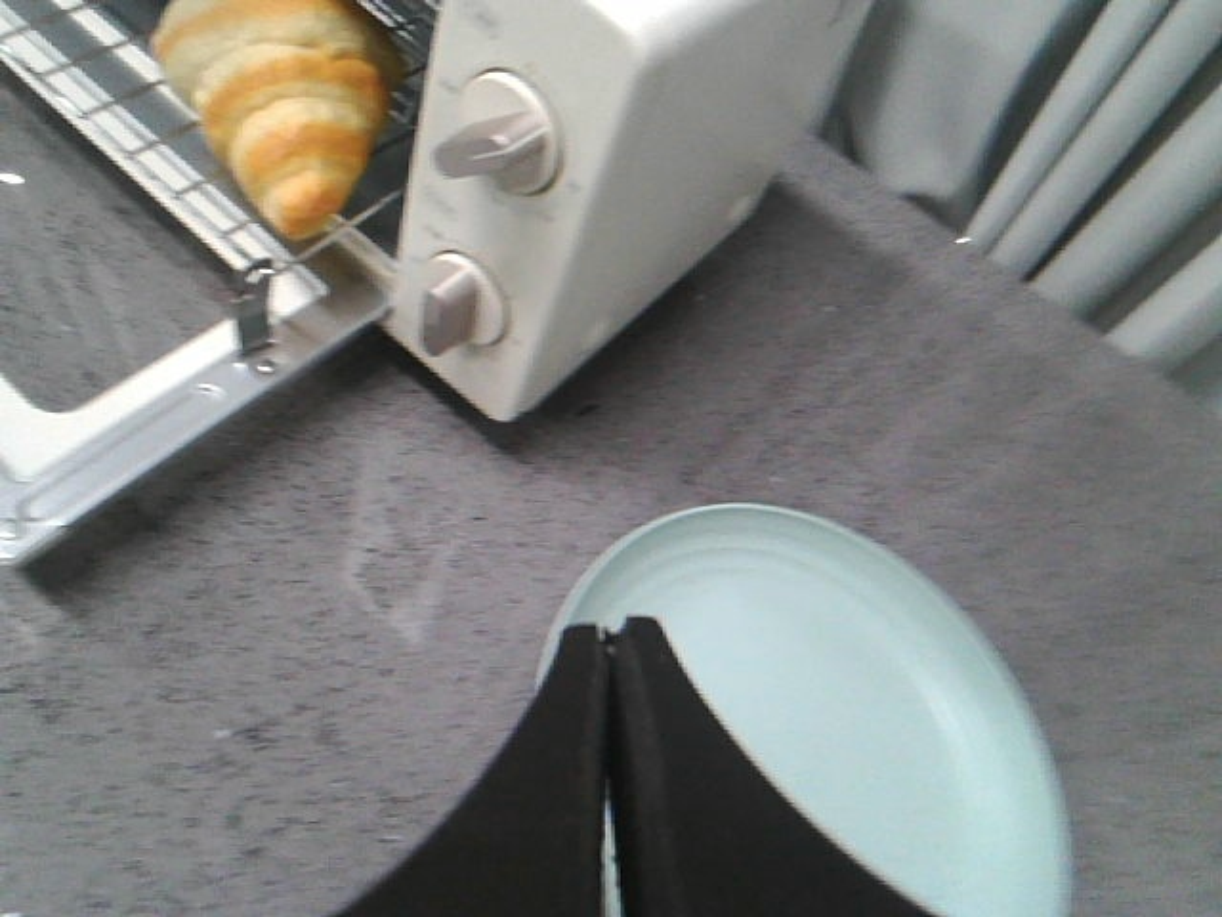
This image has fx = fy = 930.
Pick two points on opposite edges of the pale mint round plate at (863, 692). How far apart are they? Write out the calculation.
Physical span ≈ 19.5 cm
Edge pixels: (616, 546), (1067, 830)
Apparent span = sqrt((1067 - 616)^2 + (830 - 546)^2) = 533 px
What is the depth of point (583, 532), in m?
0.387
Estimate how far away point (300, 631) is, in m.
0.328
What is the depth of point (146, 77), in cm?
39.8
